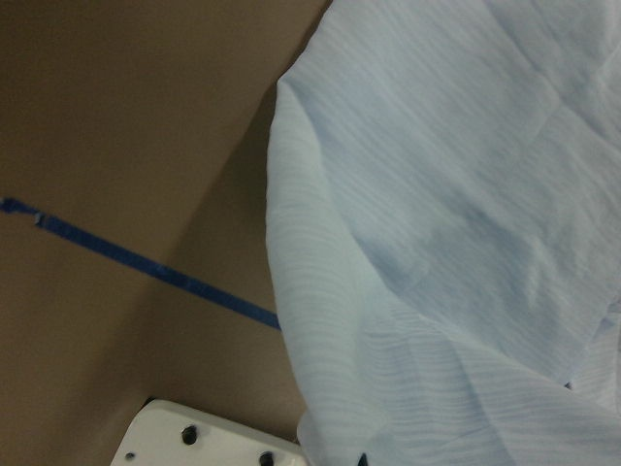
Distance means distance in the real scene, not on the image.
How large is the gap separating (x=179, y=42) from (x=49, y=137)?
0.095m

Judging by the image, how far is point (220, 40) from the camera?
0.280m

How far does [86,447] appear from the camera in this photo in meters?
0.300

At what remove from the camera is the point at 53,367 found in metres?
0.288

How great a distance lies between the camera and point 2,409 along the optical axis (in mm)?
287

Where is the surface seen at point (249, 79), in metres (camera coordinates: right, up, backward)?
(-0.039, 0.099, -0.285)

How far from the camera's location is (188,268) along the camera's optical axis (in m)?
0.294

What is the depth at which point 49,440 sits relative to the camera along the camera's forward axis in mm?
295

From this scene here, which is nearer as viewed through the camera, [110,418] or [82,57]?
[82,57]

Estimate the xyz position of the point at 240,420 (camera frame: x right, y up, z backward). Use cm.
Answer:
(-5.0, -13.1, -31.8)

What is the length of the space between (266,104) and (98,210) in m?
0.123

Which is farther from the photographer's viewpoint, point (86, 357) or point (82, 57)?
point (86, 357)

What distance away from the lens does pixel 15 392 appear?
286mm

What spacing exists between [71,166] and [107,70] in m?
0.061

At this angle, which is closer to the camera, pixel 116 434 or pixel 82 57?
pixel 82 57

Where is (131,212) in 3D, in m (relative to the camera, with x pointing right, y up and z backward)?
(-0.112, 0.015, -0.282)

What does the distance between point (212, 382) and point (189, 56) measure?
214 mm

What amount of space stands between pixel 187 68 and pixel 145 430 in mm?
231

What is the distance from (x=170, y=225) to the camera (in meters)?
0.288

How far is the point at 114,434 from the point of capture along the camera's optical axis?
30.3 cm
